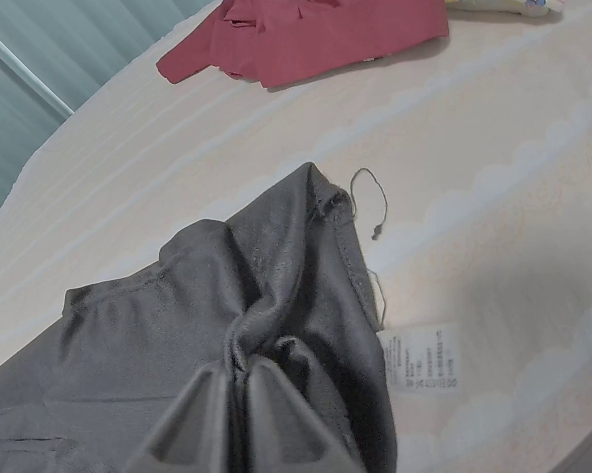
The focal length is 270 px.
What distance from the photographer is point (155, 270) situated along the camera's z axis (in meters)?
0.153

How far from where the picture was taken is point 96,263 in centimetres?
18.8

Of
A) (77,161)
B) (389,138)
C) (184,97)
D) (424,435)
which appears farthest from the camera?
(77,161)

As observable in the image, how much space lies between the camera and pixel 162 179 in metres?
0.213

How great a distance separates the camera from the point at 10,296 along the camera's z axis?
237mm

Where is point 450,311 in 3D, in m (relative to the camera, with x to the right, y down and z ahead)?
(0.061, 0.028, 0.098)

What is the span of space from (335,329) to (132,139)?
0.349 meters

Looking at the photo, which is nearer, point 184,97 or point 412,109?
point 412,109

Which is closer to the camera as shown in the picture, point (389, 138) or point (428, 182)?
point (428, 182)

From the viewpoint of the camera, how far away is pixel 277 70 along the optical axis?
0.198 meters

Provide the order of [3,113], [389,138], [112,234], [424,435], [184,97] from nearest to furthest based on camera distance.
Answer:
[424,435]
[389,138]
[112,234]
[184,97]
[3,113]

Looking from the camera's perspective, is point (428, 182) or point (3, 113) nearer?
point (428, 182)

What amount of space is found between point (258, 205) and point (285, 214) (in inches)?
0.78

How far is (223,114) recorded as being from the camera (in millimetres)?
231

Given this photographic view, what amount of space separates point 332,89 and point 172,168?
0.496ft

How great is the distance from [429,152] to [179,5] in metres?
1.470

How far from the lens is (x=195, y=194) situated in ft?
0.602

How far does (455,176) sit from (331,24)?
133 millimetres

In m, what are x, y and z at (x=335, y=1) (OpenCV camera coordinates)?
(0.050, -0.217, 0.202)

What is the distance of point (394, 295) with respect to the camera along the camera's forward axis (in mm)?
109

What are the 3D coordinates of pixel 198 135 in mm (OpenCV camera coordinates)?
(-89, -96, 229)

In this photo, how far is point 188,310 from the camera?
13.1cm

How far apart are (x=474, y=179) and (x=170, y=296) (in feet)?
0.559
